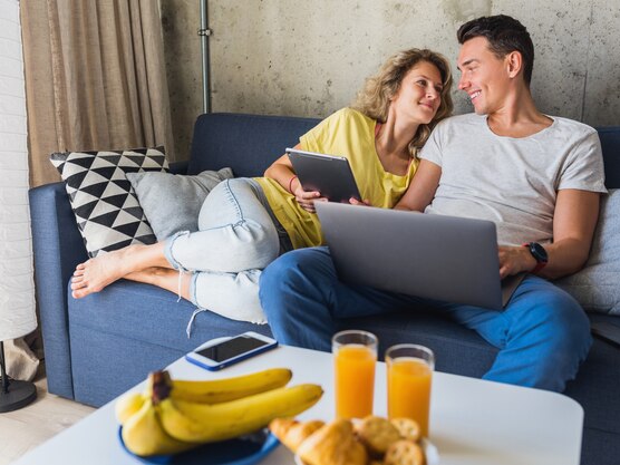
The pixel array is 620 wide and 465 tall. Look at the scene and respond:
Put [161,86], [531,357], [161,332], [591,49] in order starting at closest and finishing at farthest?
1. [531,357]
2. [161,332]
3. [591,49]
4. [161,86]

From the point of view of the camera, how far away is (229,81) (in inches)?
111

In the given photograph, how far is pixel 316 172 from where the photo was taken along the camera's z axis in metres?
1.69

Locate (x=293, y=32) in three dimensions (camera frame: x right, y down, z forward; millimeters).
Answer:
(-67, -825, 2624)

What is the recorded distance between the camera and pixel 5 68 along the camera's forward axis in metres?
1.78

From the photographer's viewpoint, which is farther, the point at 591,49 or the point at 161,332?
the point at 591,49

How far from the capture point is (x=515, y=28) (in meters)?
1.93

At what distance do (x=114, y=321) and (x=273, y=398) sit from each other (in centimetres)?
120

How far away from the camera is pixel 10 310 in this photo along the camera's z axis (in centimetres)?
189

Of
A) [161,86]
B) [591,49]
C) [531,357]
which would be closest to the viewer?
[531,357]

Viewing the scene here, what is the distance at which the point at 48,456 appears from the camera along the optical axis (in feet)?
2.80

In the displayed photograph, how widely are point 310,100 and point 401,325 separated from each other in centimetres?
137

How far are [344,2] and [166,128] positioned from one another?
93 centimetres

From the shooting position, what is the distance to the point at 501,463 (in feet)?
2.78

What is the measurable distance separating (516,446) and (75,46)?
2171 millimetres

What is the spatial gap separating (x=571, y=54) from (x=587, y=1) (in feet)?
0.56

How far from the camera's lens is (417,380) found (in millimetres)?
852

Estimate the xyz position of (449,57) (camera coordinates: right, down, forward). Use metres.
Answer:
(0.52, -0.65, 2.37)

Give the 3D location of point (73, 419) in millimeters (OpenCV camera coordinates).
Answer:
(-713, 564, 1895)

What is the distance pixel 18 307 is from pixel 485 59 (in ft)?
5.26

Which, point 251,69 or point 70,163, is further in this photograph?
point 251,69

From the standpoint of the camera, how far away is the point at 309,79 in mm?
2631

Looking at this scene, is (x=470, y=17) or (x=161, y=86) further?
(x=161, y=86)
